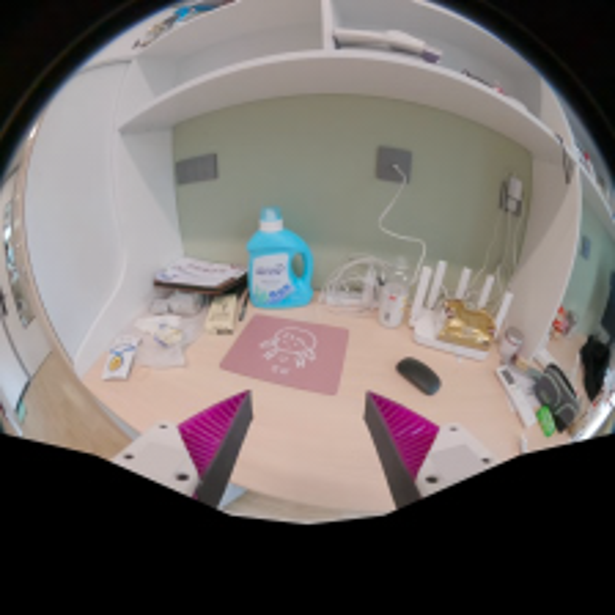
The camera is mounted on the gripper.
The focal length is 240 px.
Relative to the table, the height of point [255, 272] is 115 mm.
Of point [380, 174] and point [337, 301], point [380, 174] is higher.
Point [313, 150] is 431 mm above the table.
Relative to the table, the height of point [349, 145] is 449 mm.
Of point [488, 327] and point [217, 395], point [488, 327] is higher.
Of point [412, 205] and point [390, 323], point [390, 323] is lower.
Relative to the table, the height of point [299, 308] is 0 mm.
